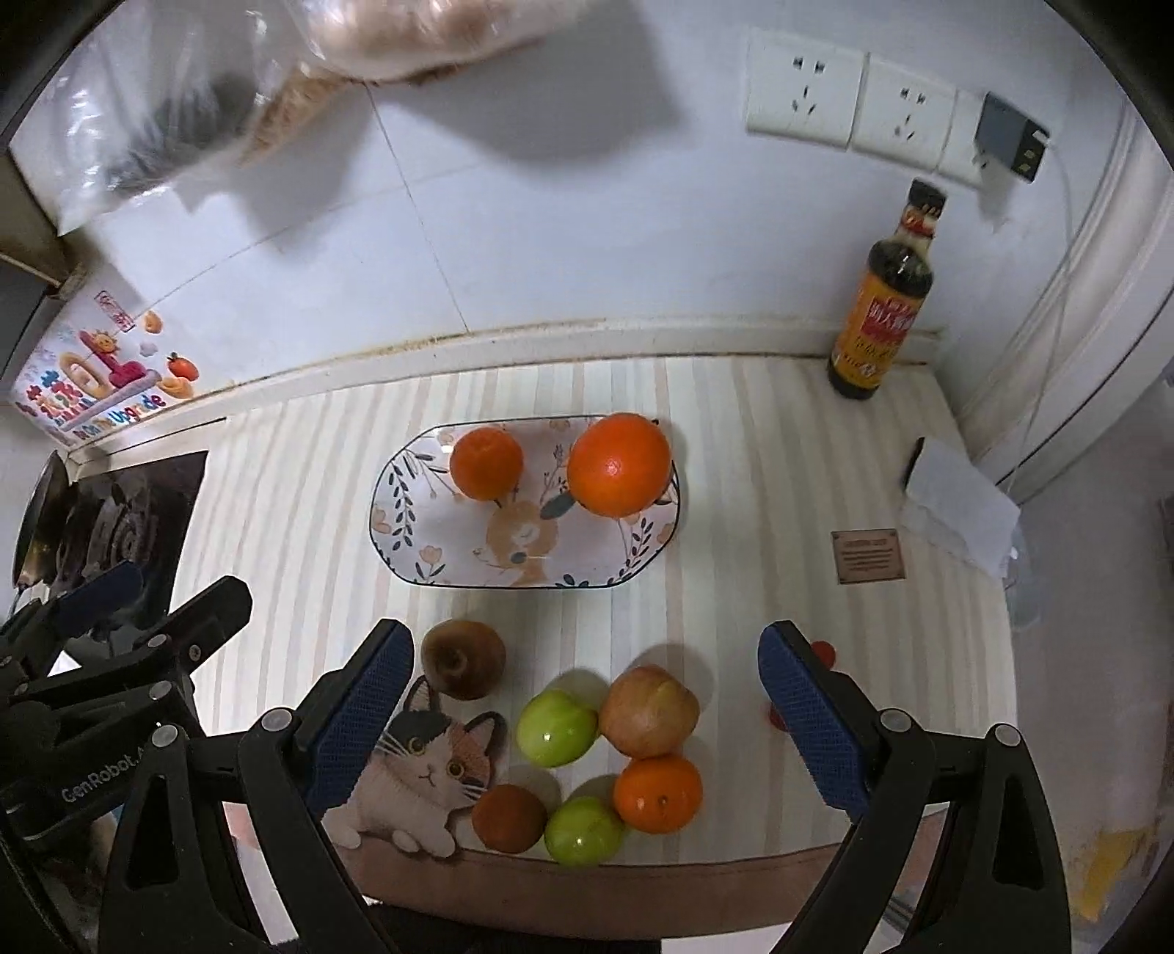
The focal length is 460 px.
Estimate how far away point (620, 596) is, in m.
0.359
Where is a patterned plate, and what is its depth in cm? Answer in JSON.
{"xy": [434, 538], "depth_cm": 39.0}
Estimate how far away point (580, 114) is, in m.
0.232
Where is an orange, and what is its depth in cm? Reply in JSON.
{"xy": [621, 461], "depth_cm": 32.5}
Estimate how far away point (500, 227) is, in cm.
32.8
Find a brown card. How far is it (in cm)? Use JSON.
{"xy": [866, 555], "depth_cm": 34.5}
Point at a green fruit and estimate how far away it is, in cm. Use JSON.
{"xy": [585, 833], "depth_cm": 24.3}
